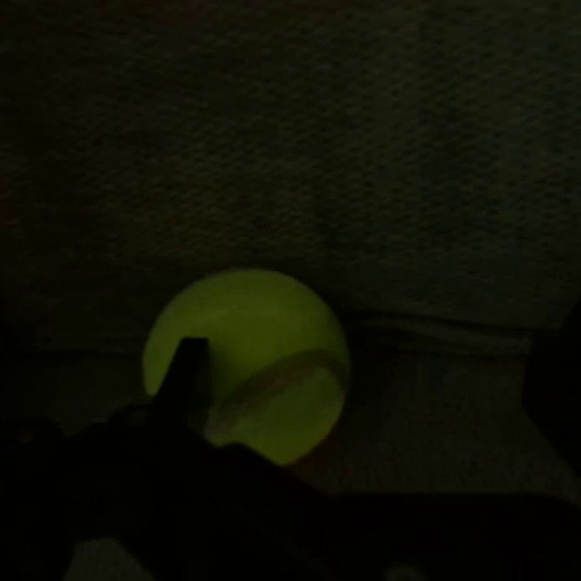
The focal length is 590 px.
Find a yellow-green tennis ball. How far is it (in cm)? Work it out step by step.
Pixel: (269, 323)
Endpoints: (174, 298), (334, 422)
Size in pixels = √((334 − 174)² + (422 − 298)²) = 202 px
Physical size ≈ 5.7 cm
Distance = focal length × physical size ÷ size in pixels = 590 × 5.7 ÷ 202 = 16.6 cm
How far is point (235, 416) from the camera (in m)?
0.16
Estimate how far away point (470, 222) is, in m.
0.16
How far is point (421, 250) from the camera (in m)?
0.16
